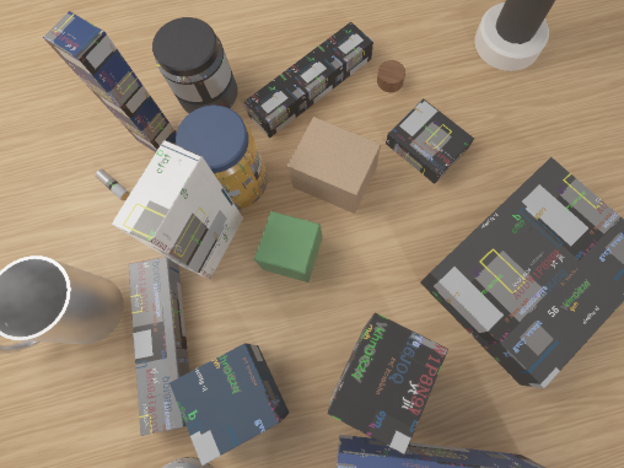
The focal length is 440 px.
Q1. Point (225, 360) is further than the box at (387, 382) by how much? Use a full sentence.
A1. Point (225, 360) sits deeper in the scene than the box at (387, 382), by 10.6 cm.

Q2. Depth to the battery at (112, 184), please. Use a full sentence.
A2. In this image, the depth of the battery at (112, 184) is roughly 57.9 cm.

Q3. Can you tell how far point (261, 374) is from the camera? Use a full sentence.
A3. In this image, the depth of point (261, 374) is roughly 45.1 cm.

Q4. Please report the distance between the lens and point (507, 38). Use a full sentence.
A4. From the lens, point (507, 38) is about 57.8 cm away.

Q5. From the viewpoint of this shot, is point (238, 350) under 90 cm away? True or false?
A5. true

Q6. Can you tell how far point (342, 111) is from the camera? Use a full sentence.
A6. The distance between the lens and point (342, 111) is 60.6 cm.

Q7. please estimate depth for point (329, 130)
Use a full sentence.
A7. Point (329, 130) sits 52.3 cm from the camera.

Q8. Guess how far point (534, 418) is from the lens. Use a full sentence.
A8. The camera depth at point (534, 418) is 48.2 cm.

